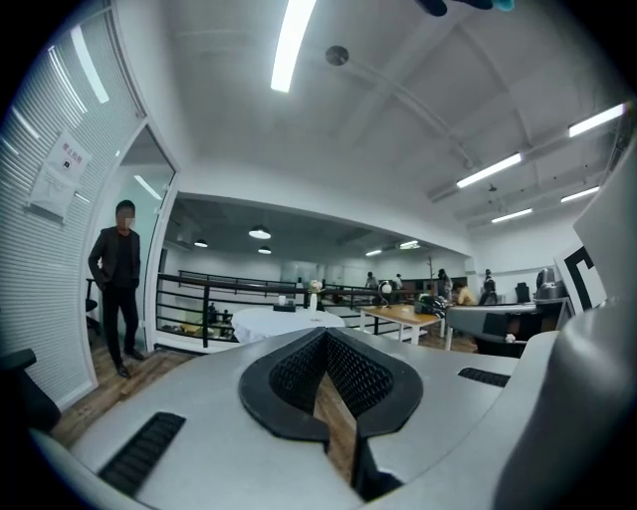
the depth at the white table at pixel x=289, y=321? Give it in m.
~1.19m
